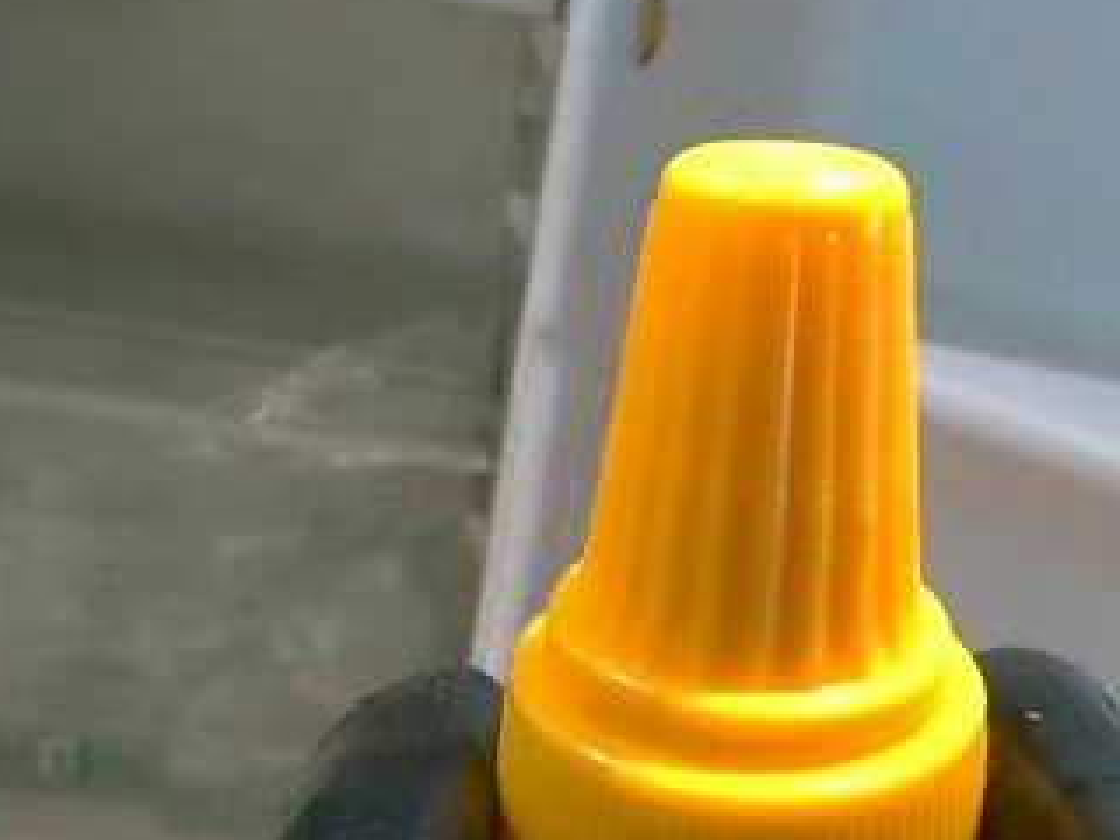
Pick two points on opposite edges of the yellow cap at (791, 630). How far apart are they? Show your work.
Real size ≈ 2.3 cm
Opposite edges: (530, 630), (950, 630)
Size in the image = 950 - 530 = 420 px
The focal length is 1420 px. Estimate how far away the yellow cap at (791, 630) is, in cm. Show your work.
Depth = focal length · real size / size in the image = 1420 · 2.3 / 420 = 7.8 cm
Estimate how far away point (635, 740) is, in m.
0.073
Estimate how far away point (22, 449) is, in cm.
58.1
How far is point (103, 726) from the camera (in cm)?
65.3
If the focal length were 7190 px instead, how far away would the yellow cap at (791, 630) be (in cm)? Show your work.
Depth = focal length · real size / size in the image = 7190 · 2.3 / 420 = 39.4 cm
